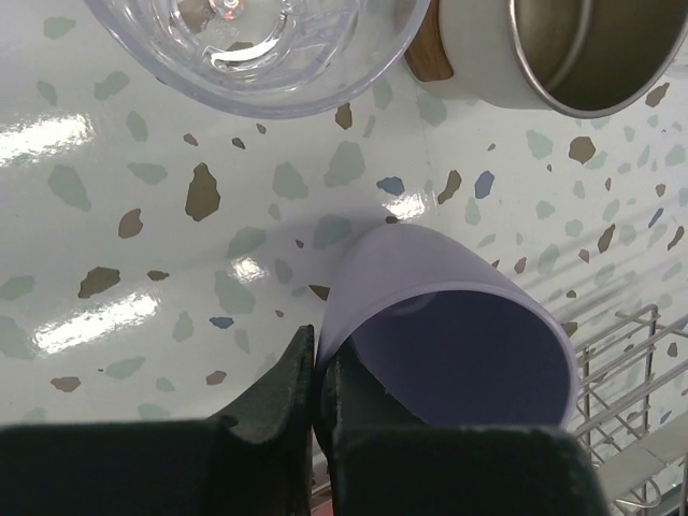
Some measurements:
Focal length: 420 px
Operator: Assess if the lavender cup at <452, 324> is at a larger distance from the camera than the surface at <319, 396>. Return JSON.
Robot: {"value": true}
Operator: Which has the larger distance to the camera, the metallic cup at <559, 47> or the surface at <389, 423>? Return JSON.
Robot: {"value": "metallic cup at <559, 47>"}
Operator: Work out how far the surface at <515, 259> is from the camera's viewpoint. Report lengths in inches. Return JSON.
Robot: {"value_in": 10.2}
